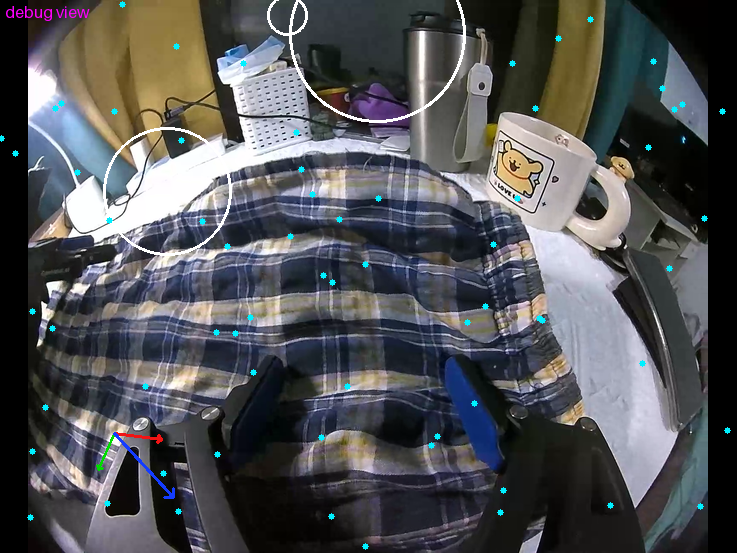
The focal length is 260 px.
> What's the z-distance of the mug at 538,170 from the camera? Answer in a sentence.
The camera is separated from the mug at 538,170 by 0.153 m.
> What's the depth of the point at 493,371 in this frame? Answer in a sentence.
The distance between the lens and the point at 493,371 is 0.104 m.
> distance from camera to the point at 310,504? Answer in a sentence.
Seen from the camera, the point at 310,504 lies at a depth of 0.073 m.
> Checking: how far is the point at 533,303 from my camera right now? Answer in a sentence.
The camera sees the point at 533,303 at a depth of 0.104 m.
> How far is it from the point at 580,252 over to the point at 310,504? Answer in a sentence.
The Euclidean distance from the point at 580,252 to the point at 310,504 measures 0.259 m.
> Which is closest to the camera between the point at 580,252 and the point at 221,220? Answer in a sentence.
Weighing the point at 580,252 against the point at 221,220 for camera distance, the nearer is the point at 221,220.
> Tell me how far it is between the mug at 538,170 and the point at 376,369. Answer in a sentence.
In the real scene, the mug at 538,170 and the point at 376,369 are separated by 0.185 m, point to point.
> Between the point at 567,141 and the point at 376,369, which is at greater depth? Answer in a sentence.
Measured from the camera, the farther of the point at 567,141 and the point at 376,369 is the point at 567,141.
